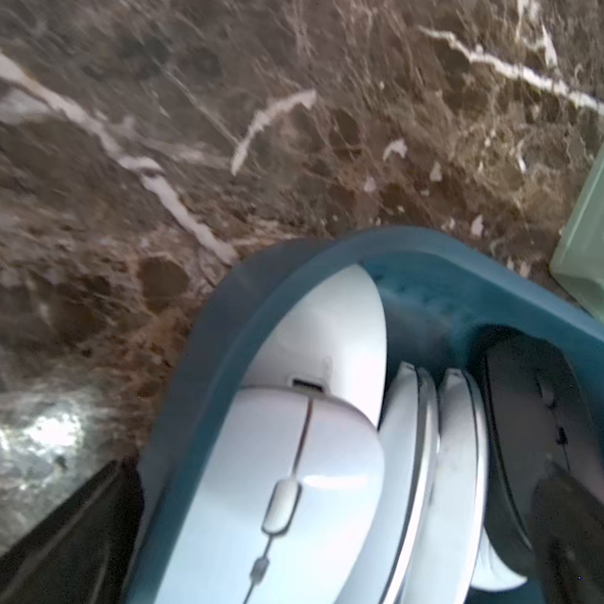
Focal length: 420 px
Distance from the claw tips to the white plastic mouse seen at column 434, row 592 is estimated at 2.9 inches.
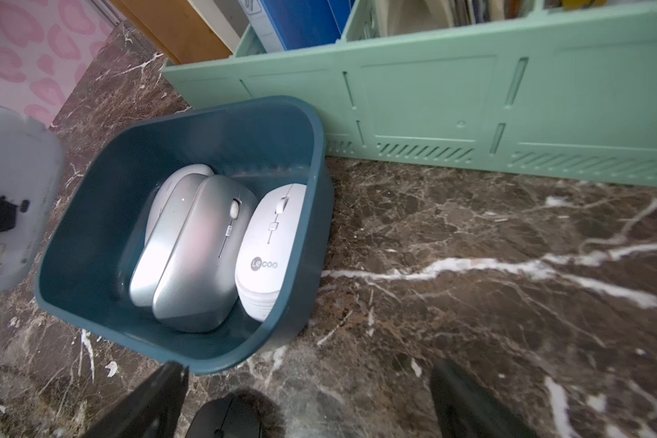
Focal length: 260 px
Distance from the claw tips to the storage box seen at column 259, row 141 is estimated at 6.8 inches.
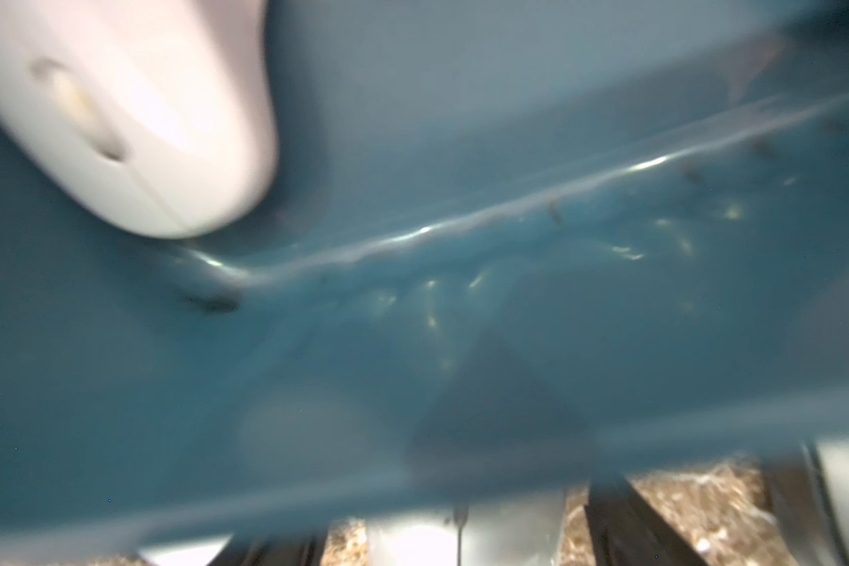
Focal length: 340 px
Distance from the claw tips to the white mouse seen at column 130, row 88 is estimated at 4.2 inches.
